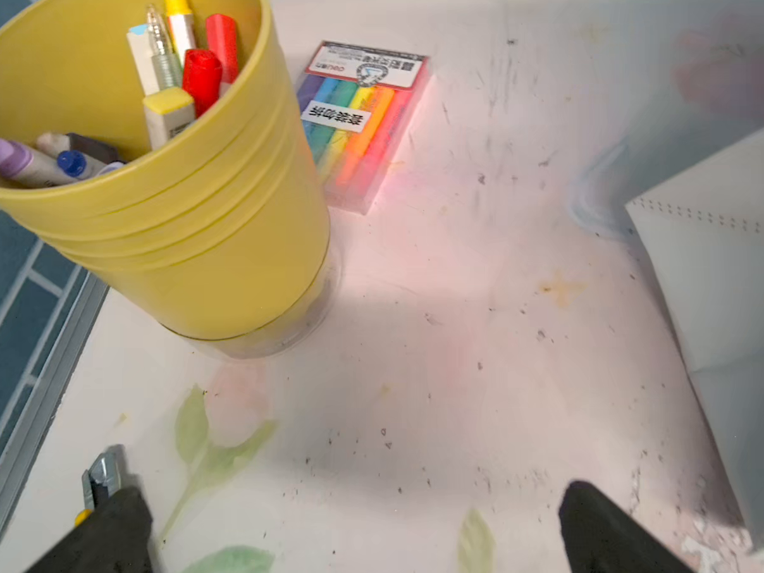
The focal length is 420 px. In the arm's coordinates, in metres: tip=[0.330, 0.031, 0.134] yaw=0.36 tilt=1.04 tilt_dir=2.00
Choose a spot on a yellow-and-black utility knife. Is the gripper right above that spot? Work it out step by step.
Yellow-and-black utility knife: pixel (101, 482)
Going straight down, the gripper lands at: (386, 514)
Gap right in the picture ≈ -0.156 m
Gap up in the picture ≈ 0.016 m
Picture right, in the arm's axes = (cos(yaw), sin(yaw)) = (cos(0.36), sin(0.36)) = (0.936, 0.352)
Picture up, in the arm's axes = (-sin(yaw), cos(yaw)) = (-0.352, 0.936)
Move = gap right × picture right + gap up × picture up = -0.156 × (0.936, 0.352) + 0.016 × (-0.352, 0.936) = (-0.152, -0.040) m
New position = tip + move = (0.330, 0.031) + (-0.152, -0.040) = (0.178, -0.009) m
Length of the move = √((-0.152)² + (-0.040)²) = 0.157 m
Lined up (within 0.02 m)? 0.157 ≥ 0.02, so no
